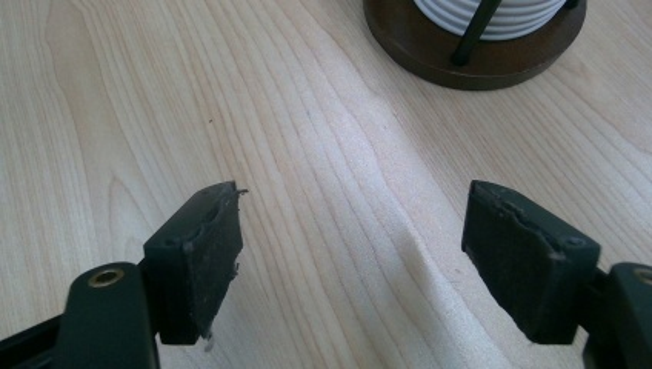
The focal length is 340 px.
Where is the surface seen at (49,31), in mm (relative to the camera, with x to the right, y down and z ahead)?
(-151, -84, 183)

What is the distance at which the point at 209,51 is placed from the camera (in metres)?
0.174

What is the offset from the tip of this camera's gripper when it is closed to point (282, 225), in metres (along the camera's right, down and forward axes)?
(-0.027, 0.011, 0.031)

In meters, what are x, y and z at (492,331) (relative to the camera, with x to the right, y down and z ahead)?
(0.064, 0.056, 0.127)

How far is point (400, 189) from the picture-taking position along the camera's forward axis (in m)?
0.146

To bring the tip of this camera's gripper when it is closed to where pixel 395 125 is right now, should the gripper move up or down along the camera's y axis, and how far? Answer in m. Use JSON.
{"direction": "up", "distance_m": 0.034}

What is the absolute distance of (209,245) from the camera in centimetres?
7.4

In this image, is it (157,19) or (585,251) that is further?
(157,19)

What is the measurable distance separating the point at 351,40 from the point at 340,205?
0.088 meters

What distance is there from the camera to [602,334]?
0.062 m

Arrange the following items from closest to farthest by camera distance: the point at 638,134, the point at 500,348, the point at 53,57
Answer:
the point at 500,348 < the point at 638,134 < the point at 53,57

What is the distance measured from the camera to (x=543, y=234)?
0.226 feet

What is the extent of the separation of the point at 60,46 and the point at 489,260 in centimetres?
22.8

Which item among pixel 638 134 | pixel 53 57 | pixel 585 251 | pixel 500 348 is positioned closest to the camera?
pixel 585 251

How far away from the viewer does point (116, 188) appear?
0.498 ft

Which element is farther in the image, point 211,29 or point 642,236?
point 211,29

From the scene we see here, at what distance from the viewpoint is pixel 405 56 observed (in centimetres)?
15.8

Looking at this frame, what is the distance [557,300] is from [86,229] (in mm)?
171

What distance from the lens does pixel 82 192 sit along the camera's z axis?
152 millimetres

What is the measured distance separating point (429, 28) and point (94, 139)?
170mm

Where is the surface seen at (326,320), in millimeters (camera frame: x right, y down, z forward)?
(1, 54, 131)

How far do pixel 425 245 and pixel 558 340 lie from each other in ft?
0.226

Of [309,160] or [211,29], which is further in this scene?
[211,29]

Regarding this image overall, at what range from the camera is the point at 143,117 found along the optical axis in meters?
0.163

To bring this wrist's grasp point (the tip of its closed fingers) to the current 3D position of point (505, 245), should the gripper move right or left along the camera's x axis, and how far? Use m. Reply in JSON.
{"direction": "right", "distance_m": 0.034}

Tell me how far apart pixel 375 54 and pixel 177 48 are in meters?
0.104

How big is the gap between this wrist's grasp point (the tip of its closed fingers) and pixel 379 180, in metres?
0.039
